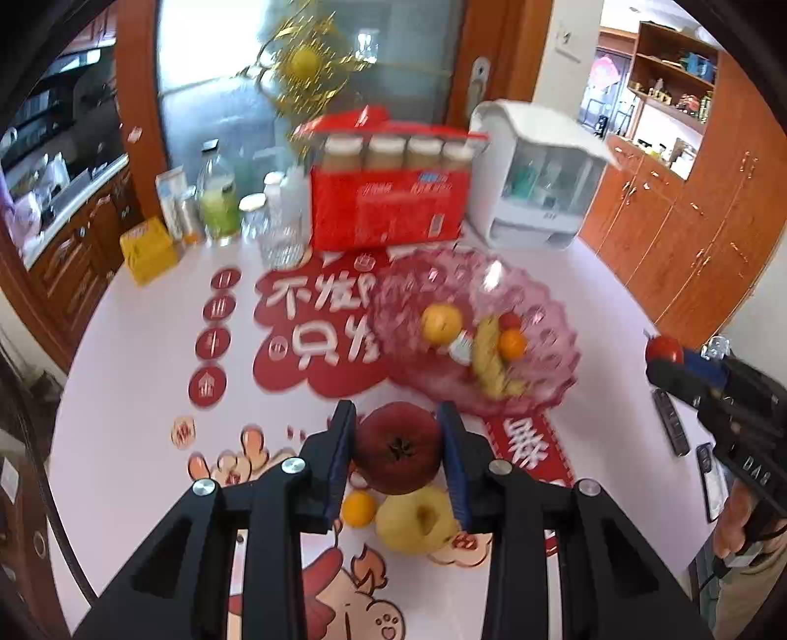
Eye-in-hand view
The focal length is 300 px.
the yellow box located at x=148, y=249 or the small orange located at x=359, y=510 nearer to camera The small orange, it seems.
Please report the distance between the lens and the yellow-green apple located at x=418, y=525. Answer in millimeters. I'd say 211 millimeters.
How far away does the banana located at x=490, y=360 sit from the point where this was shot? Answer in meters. 0.341 meters, roughly.
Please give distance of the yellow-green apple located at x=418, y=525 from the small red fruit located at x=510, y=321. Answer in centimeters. Looks like 28.4 centimeters.
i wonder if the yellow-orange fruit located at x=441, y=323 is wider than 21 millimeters yes
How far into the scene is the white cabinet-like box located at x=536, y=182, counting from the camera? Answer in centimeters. Depth: 47.8 centimeters.
